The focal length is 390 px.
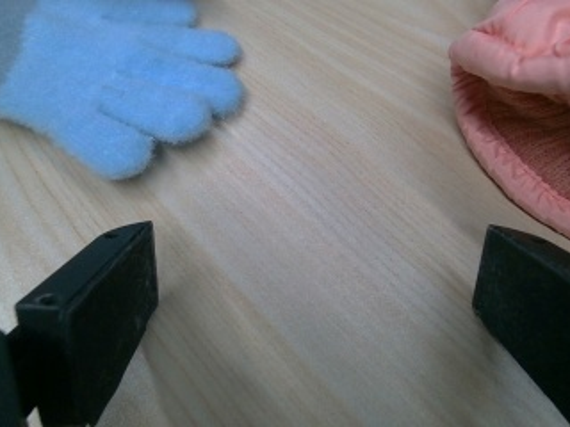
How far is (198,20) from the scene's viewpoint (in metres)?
0.157

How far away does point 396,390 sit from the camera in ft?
0.302

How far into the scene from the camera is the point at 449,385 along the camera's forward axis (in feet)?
0.304

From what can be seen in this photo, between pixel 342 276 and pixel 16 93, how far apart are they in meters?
0.115

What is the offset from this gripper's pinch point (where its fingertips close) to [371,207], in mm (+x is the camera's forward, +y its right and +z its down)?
(3, 19, -8)

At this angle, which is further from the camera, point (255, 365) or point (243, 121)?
point (243, 121)

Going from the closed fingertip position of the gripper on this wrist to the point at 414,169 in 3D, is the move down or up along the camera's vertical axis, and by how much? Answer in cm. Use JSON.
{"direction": "up", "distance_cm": 2.0}

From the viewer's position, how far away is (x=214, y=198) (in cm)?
11.7

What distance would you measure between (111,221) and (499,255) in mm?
101

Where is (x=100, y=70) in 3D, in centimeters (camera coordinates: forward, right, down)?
(12.6, -6.1, -4.8)

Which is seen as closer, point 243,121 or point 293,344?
point 293,344

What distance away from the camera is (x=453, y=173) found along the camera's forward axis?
0.399 ft

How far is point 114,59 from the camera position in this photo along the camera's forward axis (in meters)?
0.130

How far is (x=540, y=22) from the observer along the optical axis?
0.315 ft

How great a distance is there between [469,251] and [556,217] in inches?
1.08

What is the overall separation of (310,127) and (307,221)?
0.036m

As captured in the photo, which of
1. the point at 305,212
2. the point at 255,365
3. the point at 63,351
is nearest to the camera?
the point at 63,351

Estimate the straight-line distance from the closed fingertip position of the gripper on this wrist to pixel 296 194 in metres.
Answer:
0.013

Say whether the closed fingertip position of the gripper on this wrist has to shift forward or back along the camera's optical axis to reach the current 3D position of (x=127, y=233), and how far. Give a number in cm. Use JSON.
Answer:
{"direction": "back", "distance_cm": 3.7}

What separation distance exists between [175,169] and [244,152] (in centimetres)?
2.3

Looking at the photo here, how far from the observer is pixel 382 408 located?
90 mm

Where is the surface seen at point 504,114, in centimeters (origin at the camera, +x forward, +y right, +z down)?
(11.7, 6.6, -3.0)

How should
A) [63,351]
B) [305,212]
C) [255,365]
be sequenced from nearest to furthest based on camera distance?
1. [63,351]
2. [255,365]
3. [305,212]

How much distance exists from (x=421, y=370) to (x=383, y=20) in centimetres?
13.3

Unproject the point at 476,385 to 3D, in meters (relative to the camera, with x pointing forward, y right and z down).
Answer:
(0.093, 0.046, 0.041)

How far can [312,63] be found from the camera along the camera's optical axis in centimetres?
14.5
